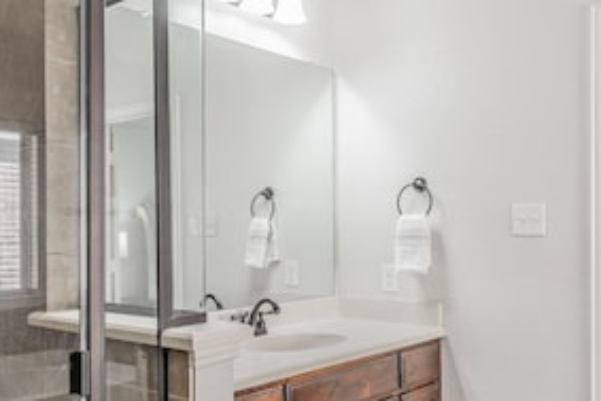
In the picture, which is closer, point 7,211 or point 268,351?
point 7,211

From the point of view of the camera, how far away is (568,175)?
2500 millimetres

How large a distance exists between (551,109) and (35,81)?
174 cm

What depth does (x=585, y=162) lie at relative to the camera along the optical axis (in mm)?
2456

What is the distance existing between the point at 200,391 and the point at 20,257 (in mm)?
565

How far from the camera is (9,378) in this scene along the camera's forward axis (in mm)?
1755

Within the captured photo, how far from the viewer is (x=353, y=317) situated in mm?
3064

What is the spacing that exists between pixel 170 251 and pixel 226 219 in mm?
903

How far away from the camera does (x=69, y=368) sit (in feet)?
5.55

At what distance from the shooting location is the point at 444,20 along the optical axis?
286cm

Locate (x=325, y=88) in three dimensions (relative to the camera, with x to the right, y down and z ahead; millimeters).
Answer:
(115, -502, 3204)

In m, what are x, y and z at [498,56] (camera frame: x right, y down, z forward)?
(0.75, -0.54, 2.70)

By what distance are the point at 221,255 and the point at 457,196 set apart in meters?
0.96

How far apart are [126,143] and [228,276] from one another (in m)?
1.06

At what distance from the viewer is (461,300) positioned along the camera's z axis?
2.75 m

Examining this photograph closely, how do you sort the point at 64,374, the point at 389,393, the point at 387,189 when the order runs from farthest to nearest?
the point at 387,189, the point at 389,393, the point at 64,374

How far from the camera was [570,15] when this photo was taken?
8.33 ft

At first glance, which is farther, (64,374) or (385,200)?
(385,200)

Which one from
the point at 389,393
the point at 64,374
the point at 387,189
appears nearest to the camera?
the point at 64,374

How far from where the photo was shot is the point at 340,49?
321 cm

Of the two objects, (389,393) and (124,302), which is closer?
(124,302)

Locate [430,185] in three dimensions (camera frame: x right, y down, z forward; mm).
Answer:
(527, -56, 2858)

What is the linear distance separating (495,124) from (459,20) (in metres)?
0.45
